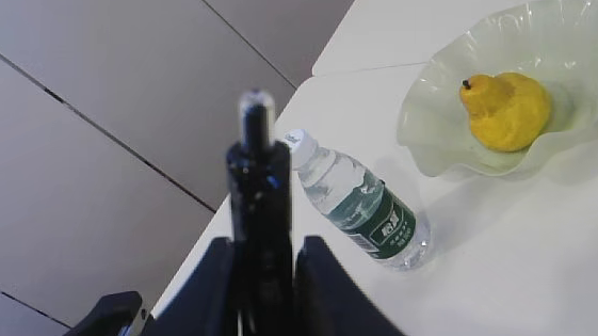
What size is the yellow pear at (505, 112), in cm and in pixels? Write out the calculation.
Physical span ≈ 7.3 cm
Endpoints: (505, 73), (505, 152)
Apparent span = 152 - 73 = 79 px
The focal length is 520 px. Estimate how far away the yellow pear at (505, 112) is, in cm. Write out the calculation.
Depth = focal length × physical span / apparent span = 520 × 7.3 / 79 = 48.1 cm
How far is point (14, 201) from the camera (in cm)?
103.8
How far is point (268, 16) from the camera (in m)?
1.261
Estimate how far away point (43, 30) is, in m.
1.022
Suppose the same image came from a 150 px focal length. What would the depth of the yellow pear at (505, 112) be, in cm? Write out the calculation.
Depth = focal length × physical span / apparent span = 150 × 7.3 / 79 = 13.9 cm
